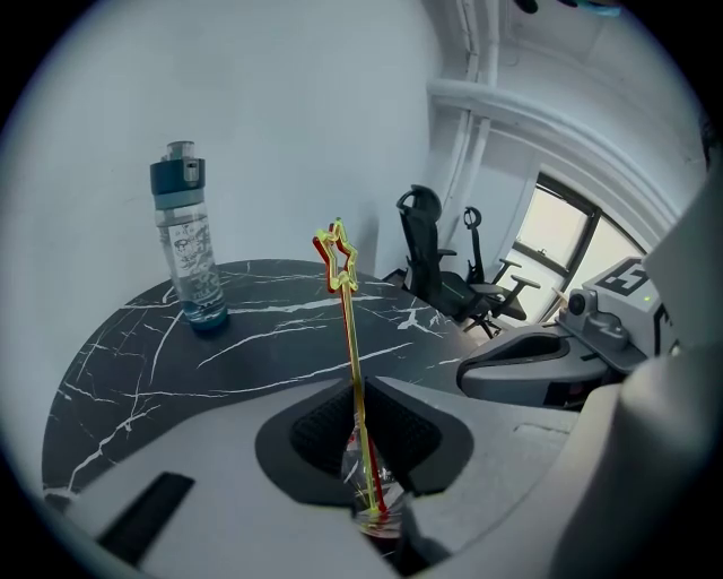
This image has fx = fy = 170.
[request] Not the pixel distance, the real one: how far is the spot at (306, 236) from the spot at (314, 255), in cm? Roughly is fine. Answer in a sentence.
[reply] In the real scene, the spot at (306, 236) and the spot at (314, 255) are separated by 12 centimetres, point to point.
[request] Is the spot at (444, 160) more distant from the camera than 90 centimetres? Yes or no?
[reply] yes
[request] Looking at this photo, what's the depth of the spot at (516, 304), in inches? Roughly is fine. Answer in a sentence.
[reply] Seen from the camera, the spot at (516, 304) lies at a depth of 47 inches.
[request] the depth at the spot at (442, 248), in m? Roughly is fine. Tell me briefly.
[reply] The spot at (442, 248) is at a depth of 1.62 metres.
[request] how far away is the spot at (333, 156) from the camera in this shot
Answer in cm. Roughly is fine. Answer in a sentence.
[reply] The spot at (333, 156) lies at roughly 65 centimetres from the camera.
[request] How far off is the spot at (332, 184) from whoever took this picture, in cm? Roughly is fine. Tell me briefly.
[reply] The spot at (332, 184) sits 73 centimetres from the camera.
